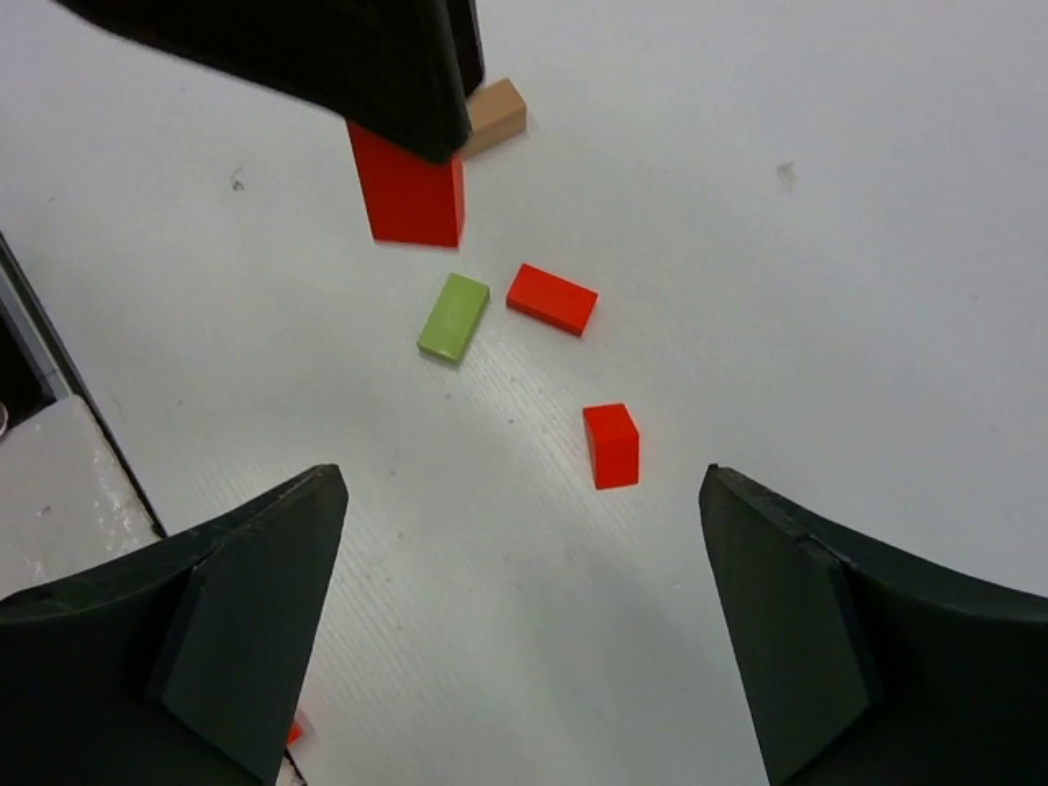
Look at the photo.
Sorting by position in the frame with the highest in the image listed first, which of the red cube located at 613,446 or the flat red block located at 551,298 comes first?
the flat red block
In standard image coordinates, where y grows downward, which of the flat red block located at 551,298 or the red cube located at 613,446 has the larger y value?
the red cube
